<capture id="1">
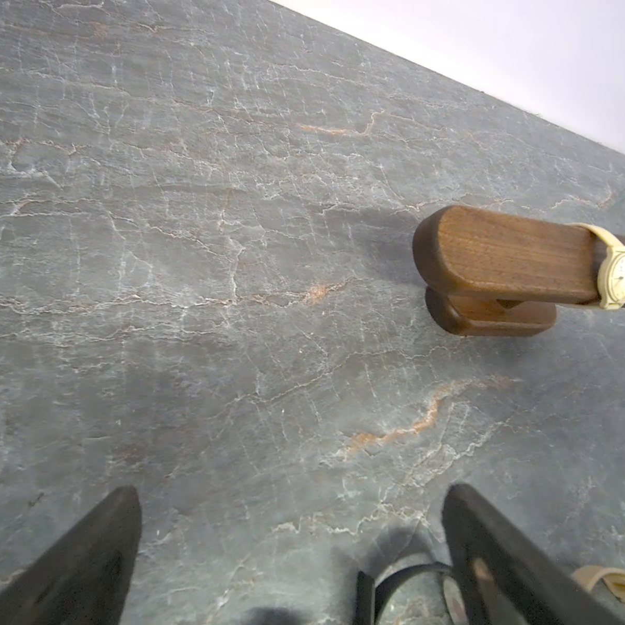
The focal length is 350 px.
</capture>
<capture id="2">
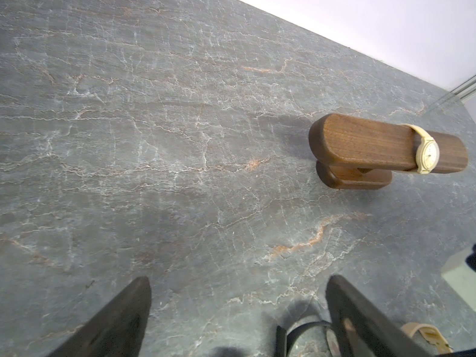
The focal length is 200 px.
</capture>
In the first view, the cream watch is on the right.
